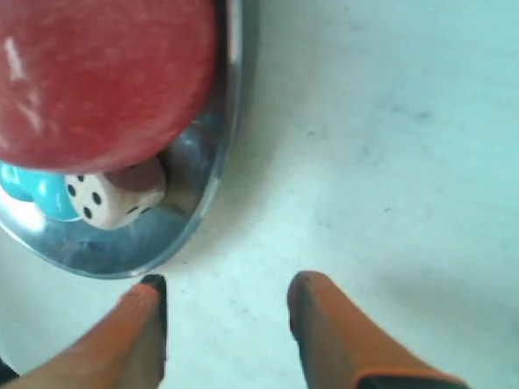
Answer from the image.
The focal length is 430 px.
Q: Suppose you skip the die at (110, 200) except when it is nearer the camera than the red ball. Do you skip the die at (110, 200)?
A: Yes.
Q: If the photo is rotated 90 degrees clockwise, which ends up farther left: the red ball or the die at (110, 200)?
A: The die.
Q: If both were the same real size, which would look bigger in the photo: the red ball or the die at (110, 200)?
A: The red ball.
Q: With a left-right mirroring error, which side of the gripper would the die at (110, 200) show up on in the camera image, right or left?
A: Right.
